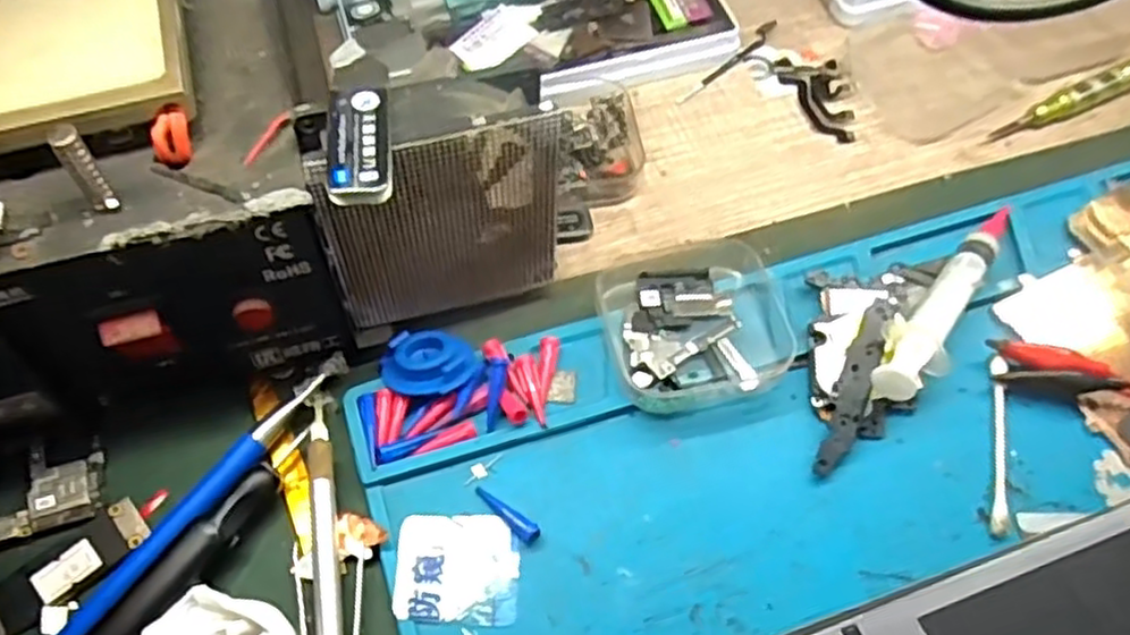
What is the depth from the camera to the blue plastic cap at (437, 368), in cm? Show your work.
Opposite edges: (380, 362), (482, 362)
Actual span across the line of sight: about 3.7 cm
Apparent span = 482 - 380 = 102 px
Focal length: about 800 px
Depth = focal length * actual span / apparent span = 800 * 3.7 / 102 = 29.0 cm
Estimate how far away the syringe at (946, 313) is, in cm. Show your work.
Opposite edges: (1003, 208), (884, 400)
Actual span across the line of sight: about 8.2 cm
Apparent span = sqrt((1003 - 884)^2 + (400 - 208)^2) = 226 px
Depth = focal length * actual span / apparent span = 800 * 8.2 / 226 = 29.0 cm
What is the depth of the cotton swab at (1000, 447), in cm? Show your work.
Opposite edges: (1000, 357), (1000, 539)
Actual span across the line of sight: about 6.2 cm
Apparent span = 539 - 357 = 182 px
Depth = focal length * actual span / apparent span = 800 * 6.2 / 182 = 27.3 cm
